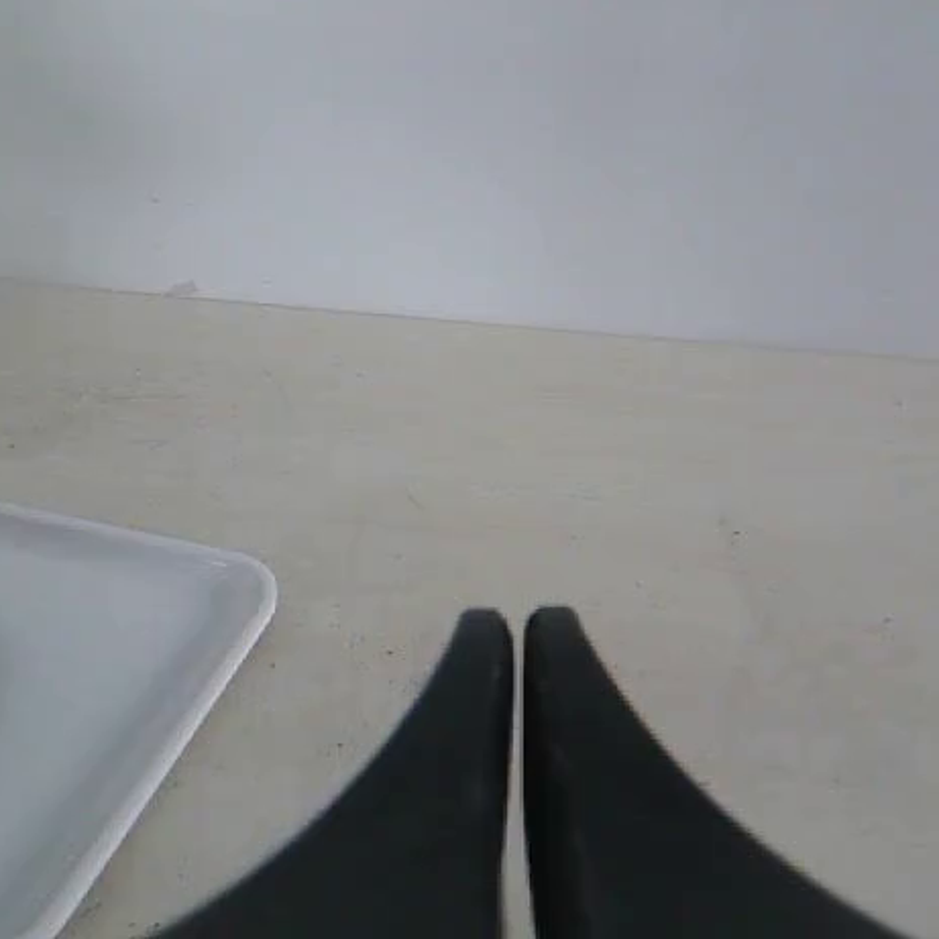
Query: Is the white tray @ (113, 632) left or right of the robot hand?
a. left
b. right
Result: a. left
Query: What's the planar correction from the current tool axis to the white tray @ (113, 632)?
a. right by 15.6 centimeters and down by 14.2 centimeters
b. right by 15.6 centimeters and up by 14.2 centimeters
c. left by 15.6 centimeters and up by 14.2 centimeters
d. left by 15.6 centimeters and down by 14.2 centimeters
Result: d. left by 15.6 centimeters and down by 14.2 centimeters
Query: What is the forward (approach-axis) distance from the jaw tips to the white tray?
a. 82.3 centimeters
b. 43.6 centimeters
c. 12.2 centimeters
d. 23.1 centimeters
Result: d. 23.1 centimeters
